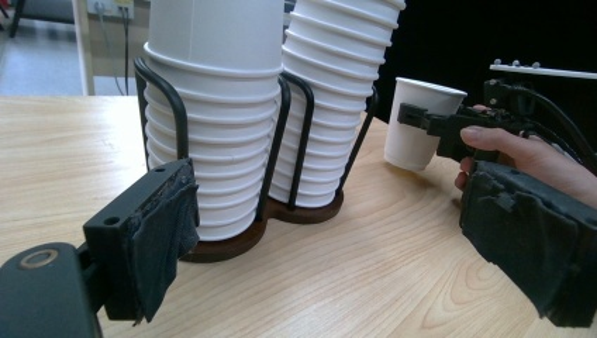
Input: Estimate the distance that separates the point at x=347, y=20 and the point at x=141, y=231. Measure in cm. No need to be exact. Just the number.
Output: 20
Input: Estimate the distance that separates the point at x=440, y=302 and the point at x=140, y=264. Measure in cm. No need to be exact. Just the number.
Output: 25
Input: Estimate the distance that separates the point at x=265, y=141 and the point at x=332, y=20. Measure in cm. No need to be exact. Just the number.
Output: 10
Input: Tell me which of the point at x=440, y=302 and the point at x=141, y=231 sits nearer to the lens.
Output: point at x=141, y=231
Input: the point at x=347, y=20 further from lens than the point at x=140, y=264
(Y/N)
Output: Y.
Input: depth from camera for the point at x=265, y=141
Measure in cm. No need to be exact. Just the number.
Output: 22
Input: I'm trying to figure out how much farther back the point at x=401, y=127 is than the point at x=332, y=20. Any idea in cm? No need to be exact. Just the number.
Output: 18
